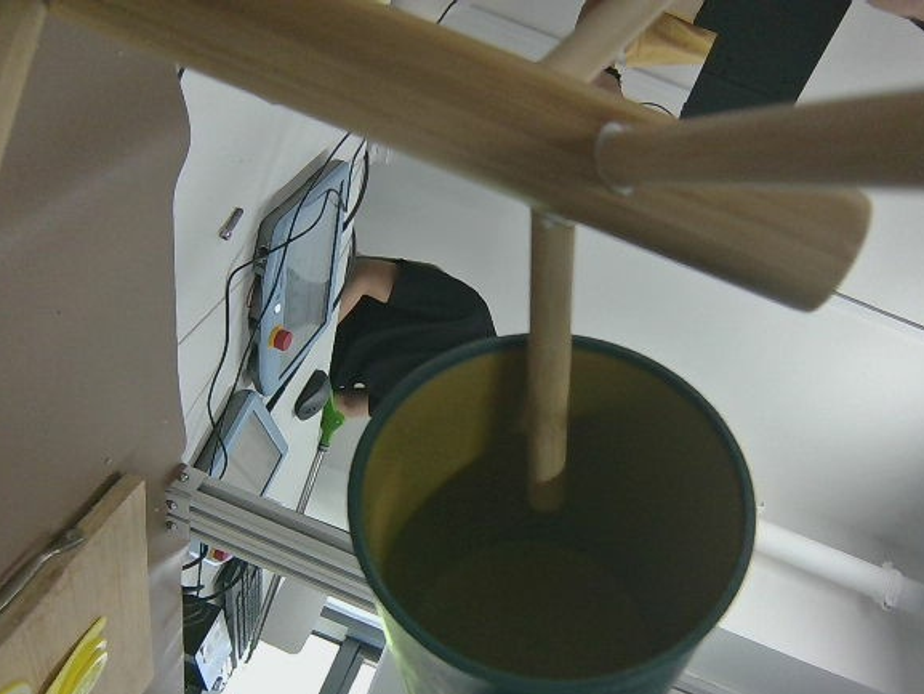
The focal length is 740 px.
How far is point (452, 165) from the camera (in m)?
0.14
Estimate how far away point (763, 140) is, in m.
0.09
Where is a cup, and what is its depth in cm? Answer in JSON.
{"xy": [545, 632], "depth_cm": 19.6}
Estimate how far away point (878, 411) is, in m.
2.69
